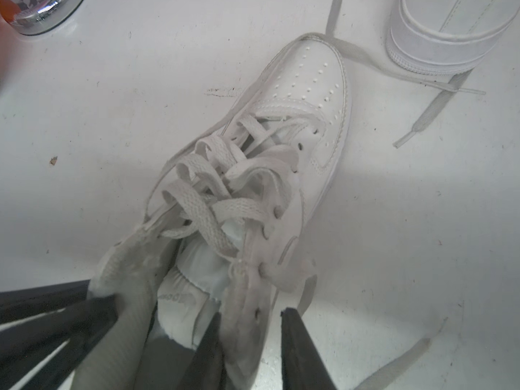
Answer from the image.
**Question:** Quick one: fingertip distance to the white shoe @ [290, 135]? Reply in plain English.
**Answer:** Around 10.8 centimeters to the white shoe @ [290, 135].

